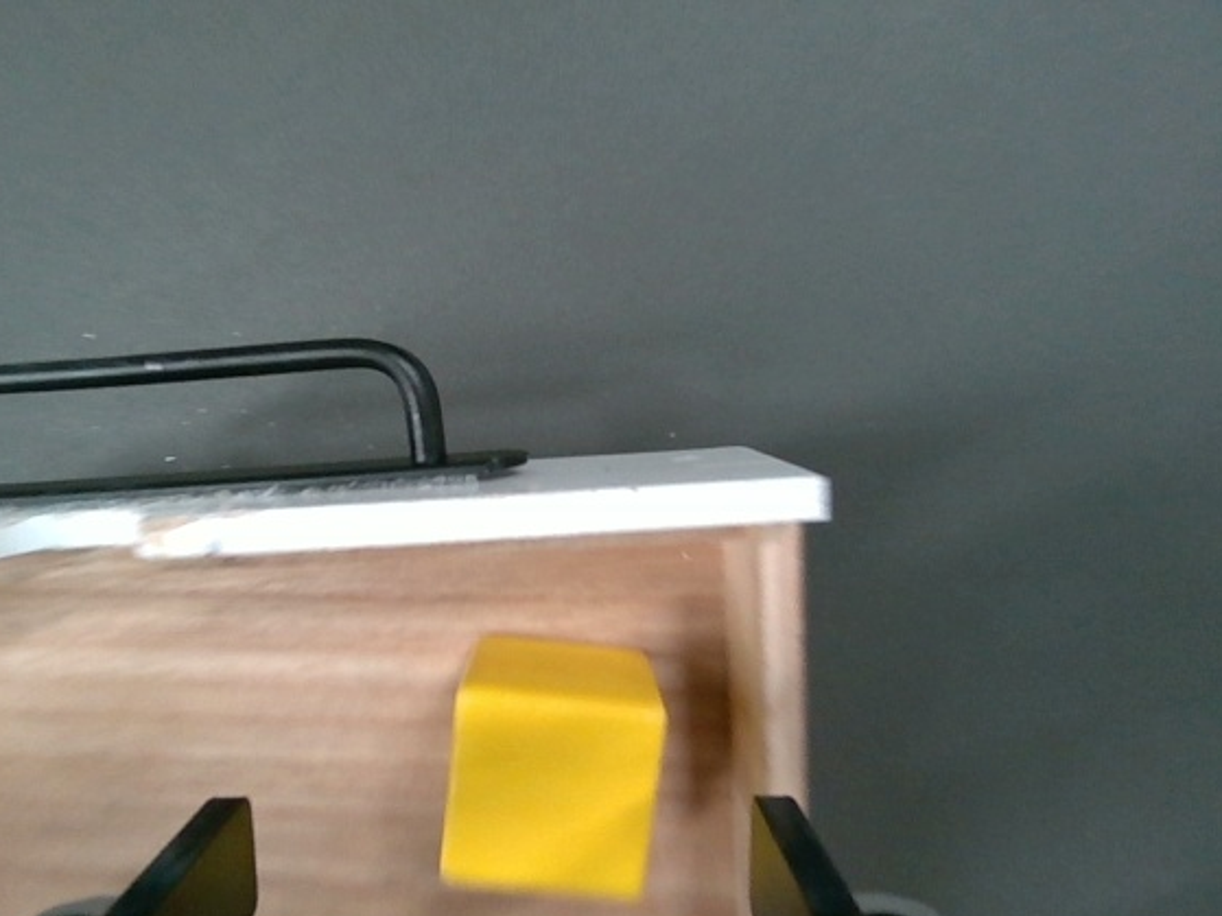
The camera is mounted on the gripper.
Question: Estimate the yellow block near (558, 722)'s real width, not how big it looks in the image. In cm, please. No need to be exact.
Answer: About 5 cm

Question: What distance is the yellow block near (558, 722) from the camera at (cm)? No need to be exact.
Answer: About 19 cm

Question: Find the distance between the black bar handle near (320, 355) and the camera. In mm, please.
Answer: About 198 mm

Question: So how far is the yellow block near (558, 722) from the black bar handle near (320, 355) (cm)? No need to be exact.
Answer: About 10 cm

